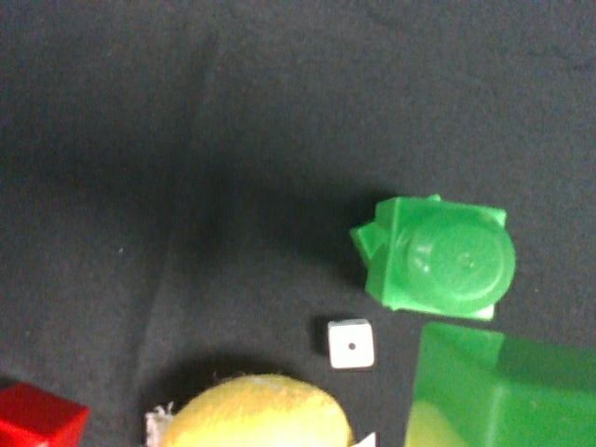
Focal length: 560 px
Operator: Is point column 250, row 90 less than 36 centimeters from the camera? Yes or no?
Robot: yes
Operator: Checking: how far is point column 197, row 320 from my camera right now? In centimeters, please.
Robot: Looks like 23.5 centimeters.
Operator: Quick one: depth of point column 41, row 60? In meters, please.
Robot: It's about 0.237 meters away.
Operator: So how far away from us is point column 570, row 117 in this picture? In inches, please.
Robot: 9.1 inches or so.
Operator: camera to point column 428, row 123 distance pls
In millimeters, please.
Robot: 233 millimeters, roughly.
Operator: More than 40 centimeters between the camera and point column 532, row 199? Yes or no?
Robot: no
